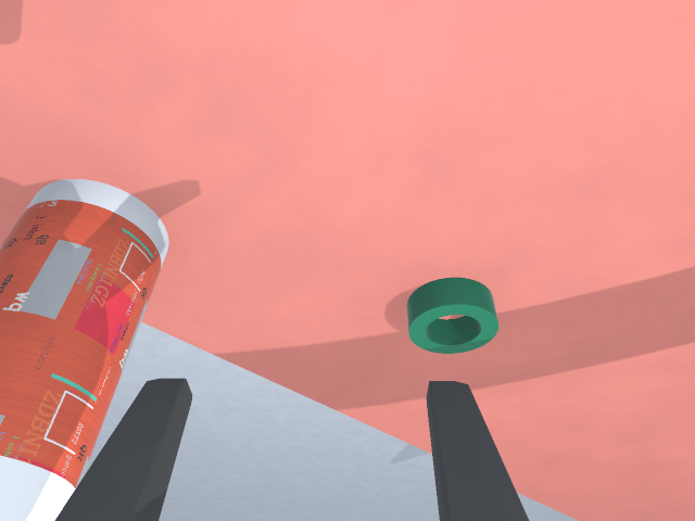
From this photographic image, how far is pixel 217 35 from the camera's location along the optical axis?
0.174 m

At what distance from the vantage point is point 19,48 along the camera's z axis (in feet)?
0.588

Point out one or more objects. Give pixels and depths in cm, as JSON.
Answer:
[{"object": "bottle", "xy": [67, 332], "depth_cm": 18.1}]

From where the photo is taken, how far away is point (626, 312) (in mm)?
293

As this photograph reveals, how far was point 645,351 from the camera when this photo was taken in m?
0.325

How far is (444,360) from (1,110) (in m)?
0.289

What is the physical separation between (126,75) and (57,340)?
10.4cm

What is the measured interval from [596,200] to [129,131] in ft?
0.703

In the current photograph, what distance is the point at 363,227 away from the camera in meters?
0.245

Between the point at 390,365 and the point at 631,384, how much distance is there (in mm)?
184

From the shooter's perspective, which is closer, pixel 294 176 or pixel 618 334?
pixel 294 176

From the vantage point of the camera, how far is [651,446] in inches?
17.69

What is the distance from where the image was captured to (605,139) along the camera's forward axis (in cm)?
20.2

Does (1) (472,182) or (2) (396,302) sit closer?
(1) (472,182)

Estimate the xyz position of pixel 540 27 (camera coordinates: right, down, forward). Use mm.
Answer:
(68, -82, 169)

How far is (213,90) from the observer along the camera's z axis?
0.624 ft

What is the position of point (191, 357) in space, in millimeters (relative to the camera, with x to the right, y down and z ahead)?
(-563, 351, 1729)

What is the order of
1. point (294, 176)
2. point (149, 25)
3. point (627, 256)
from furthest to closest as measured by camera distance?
point (627, 256) → point (294, 176) → point (149, 25)
